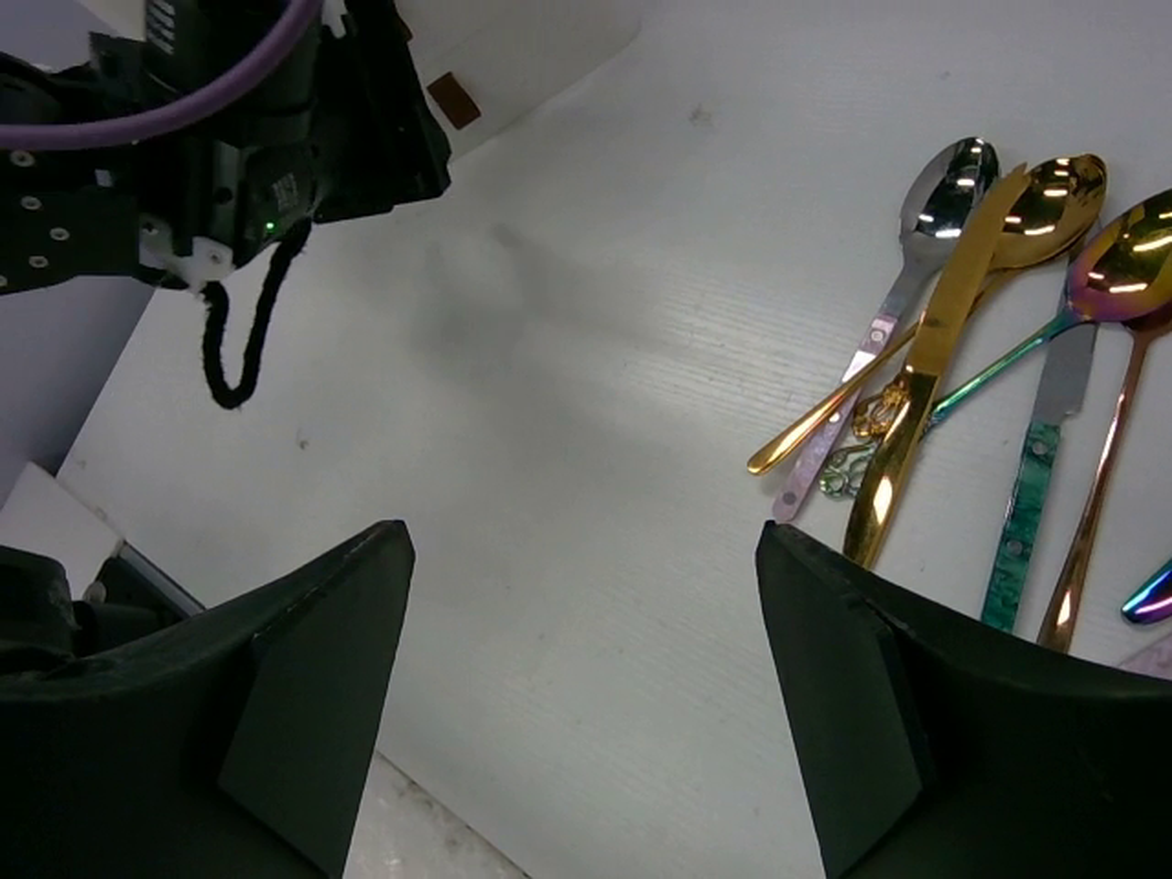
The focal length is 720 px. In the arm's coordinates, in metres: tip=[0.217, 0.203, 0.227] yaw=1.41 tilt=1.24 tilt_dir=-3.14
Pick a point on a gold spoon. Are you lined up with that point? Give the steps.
Gold spoon: pixel (1048, 189)
Where the gripper would land if it went straight down: (792, 627)
Offset right in the picture ≈ 0.139 m
Offset up in the picture ≈ 0.186 m
Picture right, in the arm's axes = (cos(yaw), sin(yaw)) = (cos(1.41), sin(1.41)) = (0.160, 0.987)
Picture up, in the arm's axes = (-sin(yaw), cos(yaw)) = (-0.987, 0.160)
Move = offset right × picture right + offset up × picture up = 0.139 × (0.160, 0.987) + 0.186 × (-0.987, 0.160) = (-0.161, 0.167) m
New position = tip + move = (0.217, 0.203) + (-0.161, 0.167) = (0.056, 0.370) m
Distance to move = √((-0.161)² + 0.167²) = 0.232 m
Lined up (within 0.02 m)? 0.232 ≥ 0.02, so no
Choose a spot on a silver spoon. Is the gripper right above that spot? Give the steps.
Silver spoon: pixel (944, 193)
Where the gripper would land if it went straight down: (792, 627)
Offset right in the picture ≈ 0.098 m
Offset up in the picture ≈ 0.199 m
Picture right, in the arm's axes = (cos(yaw), sin(yaw)) = (cos(1.41), sin(1.41)) = (0.160, 0.987)
Picture up, in the arm's axes = (-sin(yaw), cos(yaw)) = (-0.987, 0.160)
Move = offset right × picture right + offset up × picture up = 0.098 × (0.160, 0.987) + 0.199 × (-0.987, 0.160) = (-0.181, 0.129) m
New position = tip + move = (0.217, 0.203) + (-0.181, 0.129) = (0.036, 0.332) m
Distance to move = √((-0.181)² + 0.129²) = 0.222 m
Lined up (within 0.02 m)? 0.222 ≥ 0.02, so no
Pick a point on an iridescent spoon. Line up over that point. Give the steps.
Iridescent spoon: pixel (1127, 257)
Where the gripper would land if it went straight down: (792, 627)
Offset right in the picture ≈ 0.160 m
Offset up in the picture ≈ 0.143 m
Picture right, in the arm's axes = (cos(yaw), sin(yaw)) = (cos(1.41), sin(1.41)) = (0.160, 0.987)
Picture up, in the arm's axes = (-sin(yaw), cos(yaw)) = (-0.987, 0.160)
Move = offset right × picture right + offset up × picture up = 0.160 × (0.160, 0.987) + 0.143 × (-0.987, 0.160) = (-0.116, 0.181) m
New position = tip + move = (0.217, 0.203) + (-0.116, 0.181) = (0.101, 0.384) m
Distance to move = √((-0.116)² + 0.181²) = 0.215 m
Lined up before moving (within 0.02 m)? 0.215 ≥ 0.02, so no
